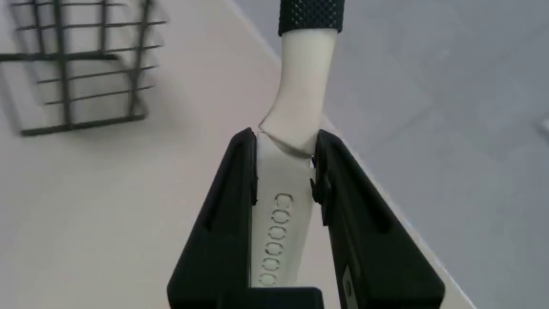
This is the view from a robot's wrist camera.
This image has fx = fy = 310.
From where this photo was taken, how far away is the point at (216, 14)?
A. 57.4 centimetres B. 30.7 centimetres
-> A
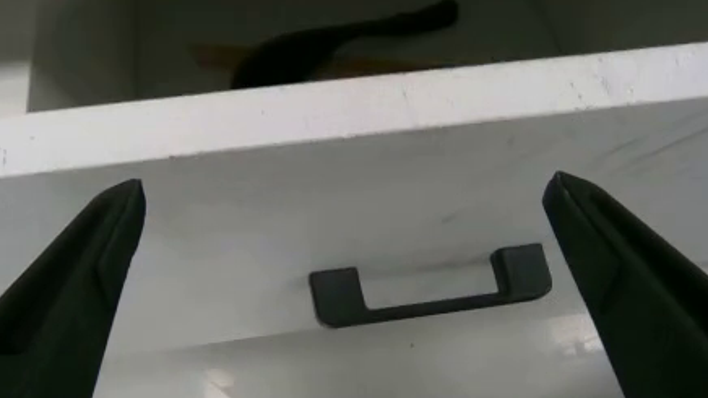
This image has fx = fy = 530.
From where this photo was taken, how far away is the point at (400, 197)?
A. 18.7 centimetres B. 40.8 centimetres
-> A
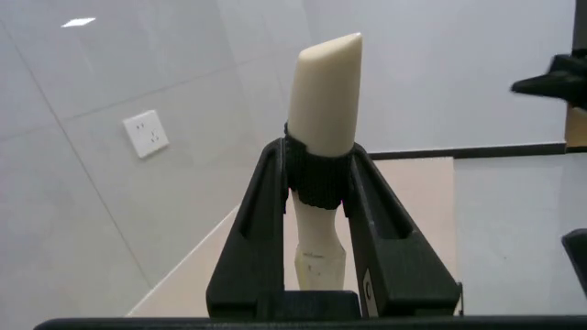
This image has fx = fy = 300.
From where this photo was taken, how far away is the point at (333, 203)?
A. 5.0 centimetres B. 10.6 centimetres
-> B
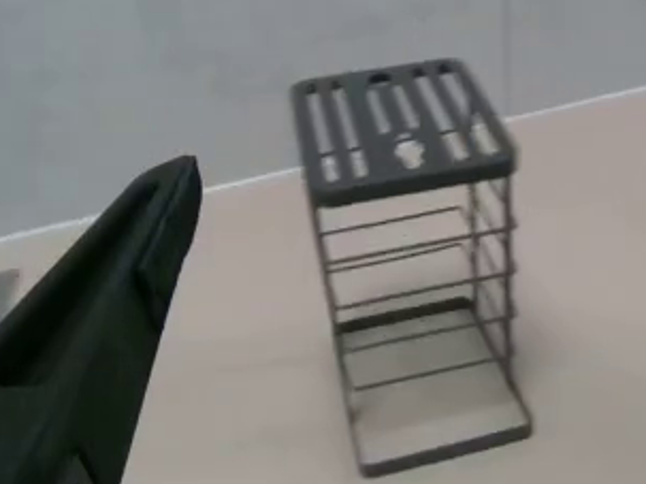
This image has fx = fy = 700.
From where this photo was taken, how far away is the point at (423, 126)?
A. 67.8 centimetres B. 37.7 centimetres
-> B
